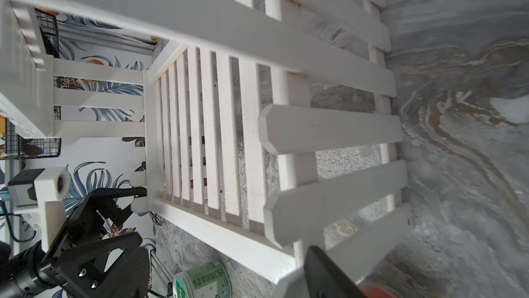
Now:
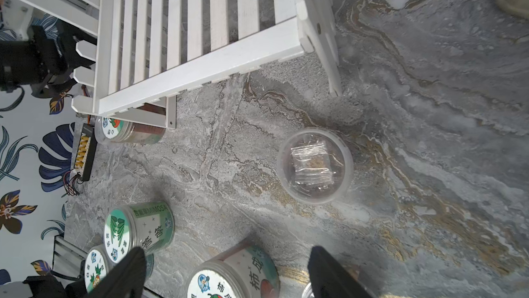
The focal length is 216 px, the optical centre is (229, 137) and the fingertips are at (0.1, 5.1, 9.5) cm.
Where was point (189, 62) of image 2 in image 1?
[208, 222]
